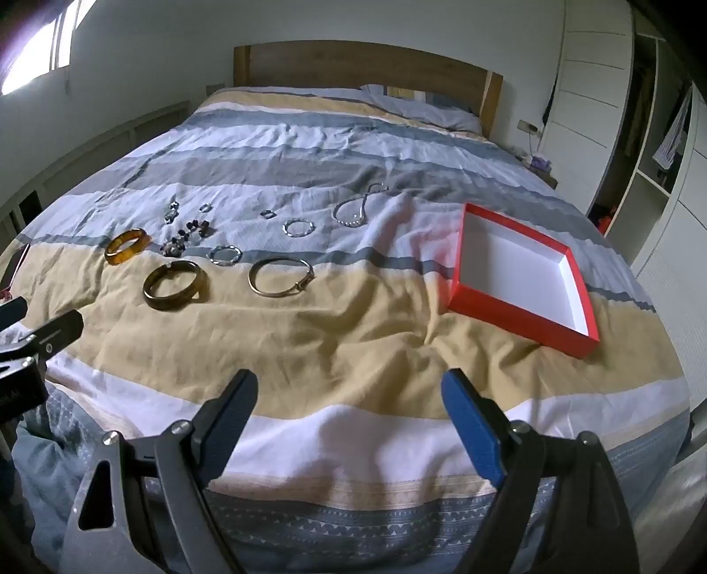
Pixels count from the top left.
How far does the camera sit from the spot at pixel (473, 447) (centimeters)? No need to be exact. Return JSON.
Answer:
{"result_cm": 7}
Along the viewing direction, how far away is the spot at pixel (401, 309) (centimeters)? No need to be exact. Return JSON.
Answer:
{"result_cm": 27}
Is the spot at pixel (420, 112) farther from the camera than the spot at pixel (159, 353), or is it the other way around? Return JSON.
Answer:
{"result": "spot at pixel (420, 112)"}
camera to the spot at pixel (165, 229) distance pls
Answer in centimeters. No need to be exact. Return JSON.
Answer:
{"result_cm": 33}
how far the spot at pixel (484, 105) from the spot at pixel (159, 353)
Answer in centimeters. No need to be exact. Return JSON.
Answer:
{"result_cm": 209}
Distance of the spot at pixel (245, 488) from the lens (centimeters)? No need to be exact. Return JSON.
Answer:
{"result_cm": 12}
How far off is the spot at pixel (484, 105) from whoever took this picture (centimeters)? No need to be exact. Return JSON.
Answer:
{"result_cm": 134}
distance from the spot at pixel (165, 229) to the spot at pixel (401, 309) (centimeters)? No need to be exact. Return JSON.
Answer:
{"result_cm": 35}
